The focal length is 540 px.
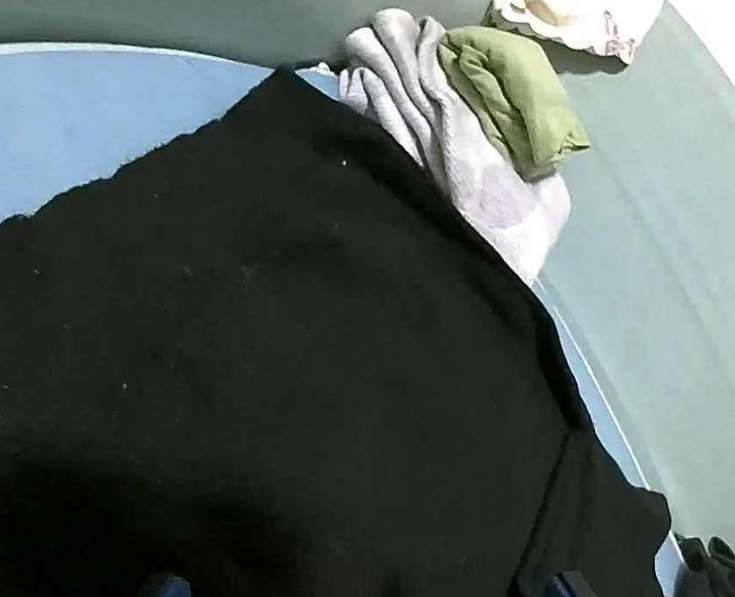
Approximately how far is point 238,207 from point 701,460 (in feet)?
2.155

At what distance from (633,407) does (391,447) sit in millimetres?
518

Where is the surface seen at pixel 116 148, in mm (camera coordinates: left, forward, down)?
(98, 192, -65)

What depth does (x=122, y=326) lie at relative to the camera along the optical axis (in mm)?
145

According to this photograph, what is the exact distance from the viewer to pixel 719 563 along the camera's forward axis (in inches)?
18.67

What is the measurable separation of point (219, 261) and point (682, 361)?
0.592 m

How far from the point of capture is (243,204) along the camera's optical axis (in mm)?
220

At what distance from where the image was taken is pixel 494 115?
437mm

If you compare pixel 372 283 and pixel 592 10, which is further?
pixel 592 10

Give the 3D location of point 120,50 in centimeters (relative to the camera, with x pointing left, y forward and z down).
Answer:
(12.2, 23.4, -13.6)

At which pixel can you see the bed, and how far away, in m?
(25,127), 0.160 m

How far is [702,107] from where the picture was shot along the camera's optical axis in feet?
1.718

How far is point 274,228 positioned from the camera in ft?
0.745

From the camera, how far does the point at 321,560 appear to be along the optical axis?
151 mm

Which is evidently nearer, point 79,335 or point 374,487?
point 79,335

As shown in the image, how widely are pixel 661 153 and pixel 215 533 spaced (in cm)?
62.3

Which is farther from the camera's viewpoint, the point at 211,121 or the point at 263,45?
the point at 263,45

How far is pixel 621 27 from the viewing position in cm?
52.0

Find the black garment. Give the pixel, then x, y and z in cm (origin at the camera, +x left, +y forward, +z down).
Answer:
(216, 361), at (4.9, 16.7, 1.9)
